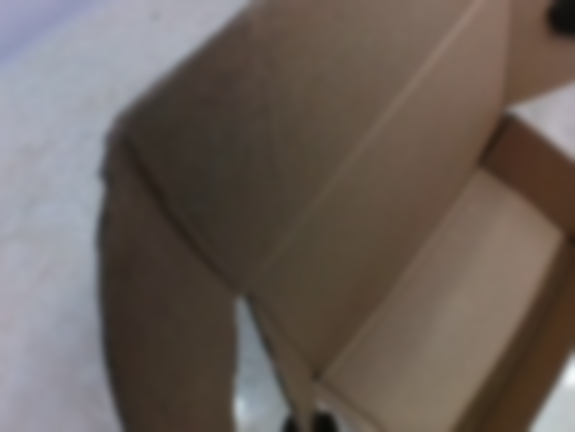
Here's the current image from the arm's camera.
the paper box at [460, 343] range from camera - 193 millimeters
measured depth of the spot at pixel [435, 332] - 196 millimeters
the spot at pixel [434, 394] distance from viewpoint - 183 millimeters
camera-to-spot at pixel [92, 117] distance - 328 millimeters
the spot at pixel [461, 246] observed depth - 222 millimeters
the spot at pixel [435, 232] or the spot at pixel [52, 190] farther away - the spot at pixel [52, 190]
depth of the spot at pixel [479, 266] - 214 millimeters
